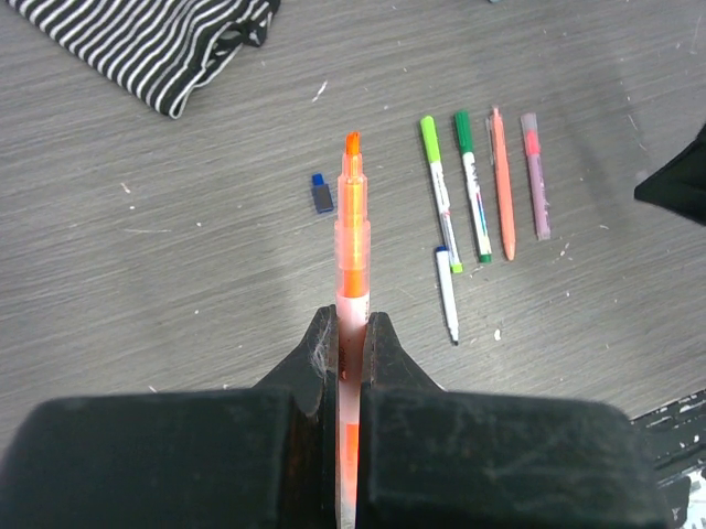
[INFO] depth of point (180, 226): 14.1 inches
[INFO] point (160, 89) z-depth: 13.8 inches
[INFO] distance from camera to point (143, 154): 14.2 inches
[INFO] d(point (472, 256), point (619, 228)): 6.0 inches
[INFO] point (619, 228) observed depth: 16.2 inches
[INFO] depth of point (169, 184): 14.2 inches
[INFO] point (166, 40) camera depth: 14.1 inches
